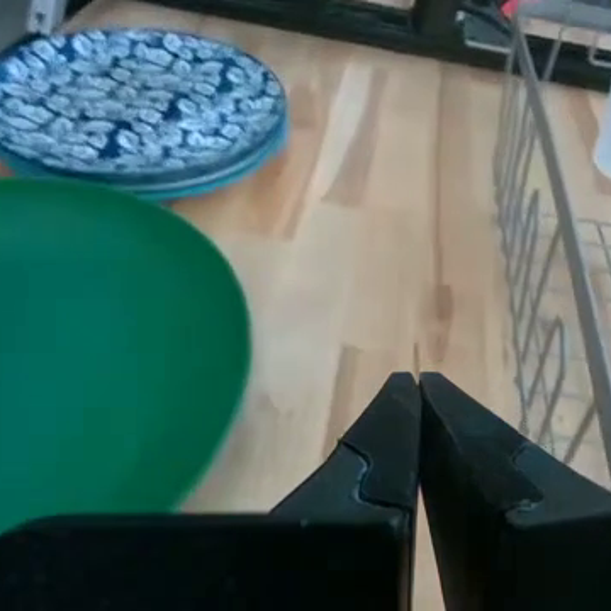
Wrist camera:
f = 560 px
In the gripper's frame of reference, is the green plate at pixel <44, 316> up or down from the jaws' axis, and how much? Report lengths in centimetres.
5.6 centimetres down
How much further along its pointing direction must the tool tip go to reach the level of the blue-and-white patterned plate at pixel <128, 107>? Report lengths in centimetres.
34.0 centimetres
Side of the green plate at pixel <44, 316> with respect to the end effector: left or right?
left
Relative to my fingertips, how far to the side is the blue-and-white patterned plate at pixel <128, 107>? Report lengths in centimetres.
20.0 centimetres to the left
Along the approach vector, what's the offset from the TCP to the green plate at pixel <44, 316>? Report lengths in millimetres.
178 millimetres
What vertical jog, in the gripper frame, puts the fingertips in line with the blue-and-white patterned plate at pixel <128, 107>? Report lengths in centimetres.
4.7 centimetres up
